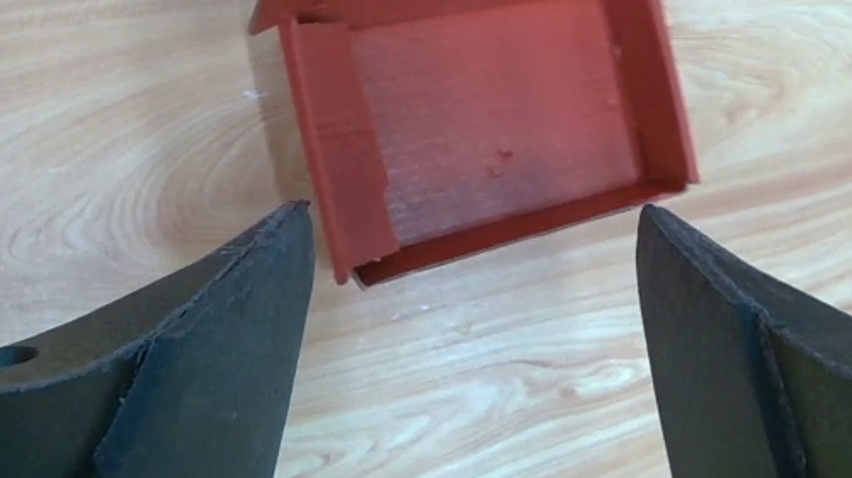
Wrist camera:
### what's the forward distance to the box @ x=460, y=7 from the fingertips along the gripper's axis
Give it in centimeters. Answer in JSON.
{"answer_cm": 11.4}

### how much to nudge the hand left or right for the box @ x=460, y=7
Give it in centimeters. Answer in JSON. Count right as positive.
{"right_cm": -0.6}

